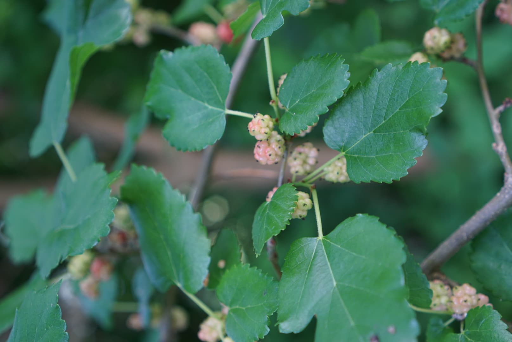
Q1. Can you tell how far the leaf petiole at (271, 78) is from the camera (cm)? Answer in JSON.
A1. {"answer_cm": 22.7}

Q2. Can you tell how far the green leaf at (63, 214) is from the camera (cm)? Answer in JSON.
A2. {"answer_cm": 26.4}

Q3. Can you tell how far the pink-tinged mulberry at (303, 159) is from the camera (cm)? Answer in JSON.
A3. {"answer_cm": 23.2}

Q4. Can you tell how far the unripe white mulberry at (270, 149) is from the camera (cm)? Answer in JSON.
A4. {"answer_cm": 21.9}

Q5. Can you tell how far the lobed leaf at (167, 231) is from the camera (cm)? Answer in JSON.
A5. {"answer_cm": 24.5}

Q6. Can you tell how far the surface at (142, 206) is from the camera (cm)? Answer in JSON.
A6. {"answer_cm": 25.0}

